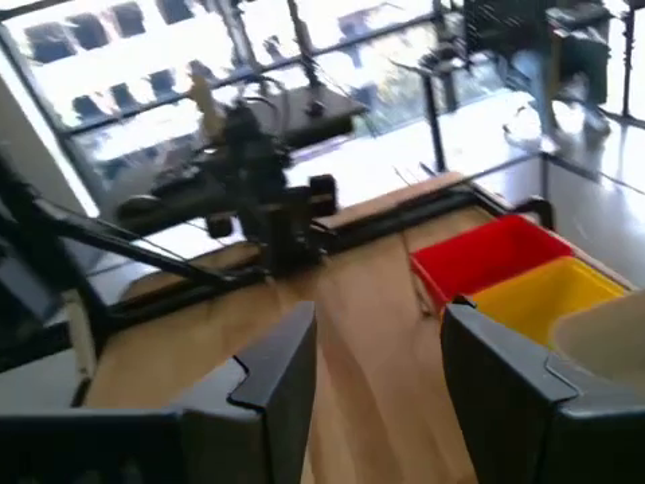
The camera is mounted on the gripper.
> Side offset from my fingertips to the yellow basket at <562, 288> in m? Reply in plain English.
The side-to-side move that centers the gripper on the yellow basket at <562, 288> is 0.225 m right.
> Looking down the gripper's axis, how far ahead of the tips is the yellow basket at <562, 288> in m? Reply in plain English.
Depth-wise, along the approach, the yellow basket at <562, 288> lies in front of the fingers by 0.323 m.
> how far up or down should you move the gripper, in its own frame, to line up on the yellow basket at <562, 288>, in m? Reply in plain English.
The gripper's vertical error to the yellow basket at <562, 288>, expressed in its own frame, is 0.151 m down.
